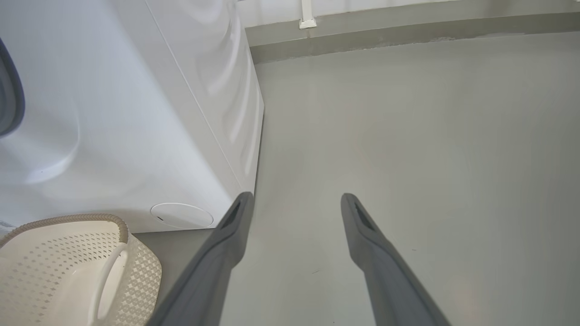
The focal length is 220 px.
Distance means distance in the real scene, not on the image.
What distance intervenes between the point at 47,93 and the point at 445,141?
669 mm

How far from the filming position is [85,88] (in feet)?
0.647

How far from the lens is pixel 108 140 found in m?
0.248

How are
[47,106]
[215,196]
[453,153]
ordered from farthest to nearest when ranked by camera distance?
[453,153] → [215,196] → [47,106]

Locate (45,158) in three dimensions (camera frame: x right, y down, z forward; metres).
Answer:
(-0.343, -0.004, 0.293)

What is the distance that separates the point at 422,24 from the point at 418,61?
0.513 feet

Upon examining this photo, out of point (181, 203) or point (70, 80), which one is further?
point (181, 203)

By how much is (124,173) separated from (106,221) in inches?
5.07

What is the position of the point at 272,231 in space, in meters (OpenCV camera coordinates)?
(-0.034, 0.134, 0.430)

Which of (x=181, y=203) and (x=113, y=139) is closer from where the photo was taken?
(x=113, y=139)

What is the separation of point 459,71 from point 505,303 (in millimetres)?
629

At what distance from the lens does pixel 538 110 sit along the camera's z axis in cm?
50.8

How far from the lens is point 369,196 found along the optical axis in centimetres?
44.3

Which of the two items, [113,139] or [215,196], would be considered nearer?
[113,139]

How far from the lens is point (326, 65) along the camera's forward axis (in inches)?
31.15

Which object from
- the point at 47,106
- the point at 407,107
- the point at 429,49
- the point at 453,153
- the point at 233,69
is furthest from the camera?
the point at 429,49

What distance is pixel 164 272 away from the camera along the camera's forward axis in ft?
1.340

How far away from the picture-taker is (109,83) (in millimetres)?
195

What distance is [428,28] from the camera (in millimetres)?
764

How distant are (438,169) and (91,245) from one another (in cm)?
70.9

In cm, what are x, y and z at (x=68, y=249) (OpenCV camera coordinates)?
(-43.7, 17.3, 41.4)

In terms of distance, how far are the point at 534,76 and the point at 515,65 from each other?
0.067m

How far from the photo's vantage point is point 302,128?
1.982ft
